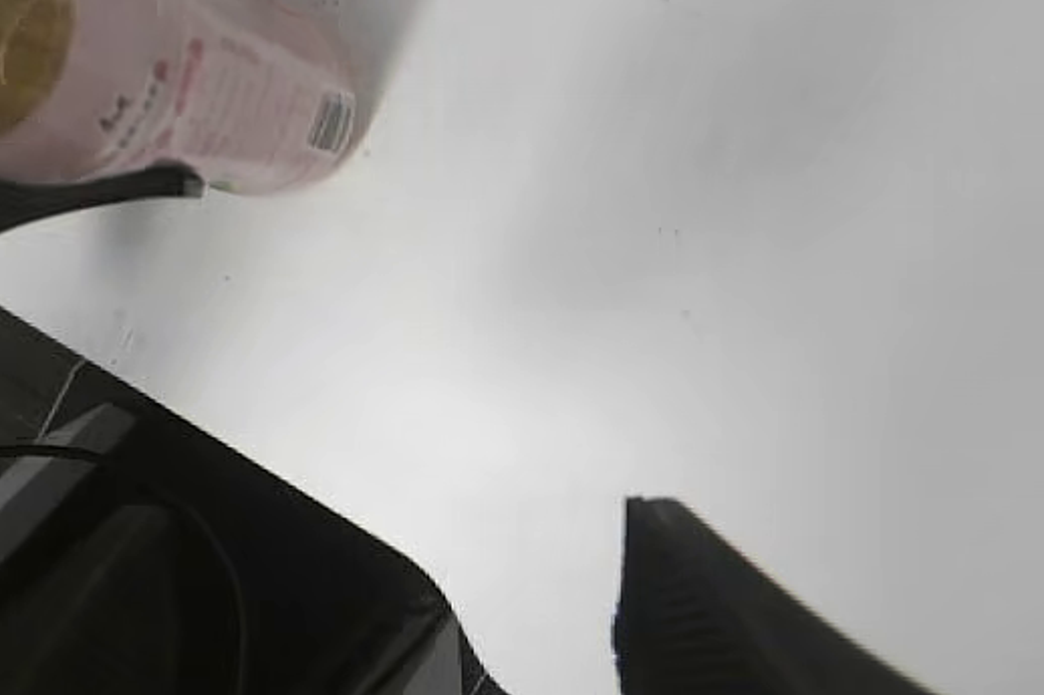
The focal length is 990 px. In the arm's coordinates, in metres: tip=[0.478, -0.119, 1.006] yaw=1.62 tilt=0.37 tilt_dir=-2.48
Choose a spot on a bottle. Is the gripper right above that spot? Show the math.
Bottle: at (37, 53)
Where the gripper would land: (532, 363)
Gap right in the picture: about -0.080 m
Gap up in the picture: about 0.076 m
Picture right, in the arm's axes = (cos(yaw), sin(yaw)) = (cos(1.62), sin(1.62)) = (-0.049, 0.999)
Picture up, in the arm's axes = (-sin(yaw), cos(yaw)) = (-0.999, -0.049)
Move = gap right * picture right + gap up * picture up = -0.080 * (-0.049, 0.999) + 0.076 * (-0.999, -0.049) = (-0.072, -0.084) m
Goal = tip + move = (0.478, -0.119) + (-0.072, -0.084) = (0.406, -0.203) m
Distance to move = sqrt((-0.072)^2 + (-0.084)^2) = 0.111 m
Lined up (within 0.02 m)? 0.111 >= 0.02, so no
